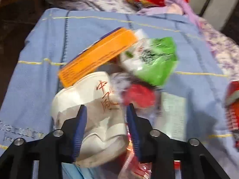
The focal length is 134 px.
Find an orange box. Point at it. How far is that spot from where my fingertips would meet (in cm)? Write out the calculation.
Where the fingertips would meet: pixel (107, 109), depth: about 13.1 cm
Orange box: pixel (99, 57), depth: about 15.4 cm
Ahead = object depth - fingertip depth = 15.4 - 13.1 = 2.3 cm
Right of the fingertips: about -1.0 cm
Down from the fingertips: about -5.4 cm
Total distance = sqrt(ahead^2 + right^2 + down^2) = sqrt(2.3^2 + (-1.0)^2 + (-5.4)^2) = 6.0 cm
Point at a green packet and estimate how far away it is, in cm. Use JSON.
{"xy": [153, 59], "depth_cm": 17.1}
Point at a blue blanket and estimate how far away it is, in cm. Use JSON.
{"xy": [93, 28], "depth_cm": 29.1}
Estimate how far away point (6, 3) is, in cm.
59.4
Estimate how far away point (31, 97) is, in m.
0.180
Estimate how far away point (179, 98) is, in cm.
18.5
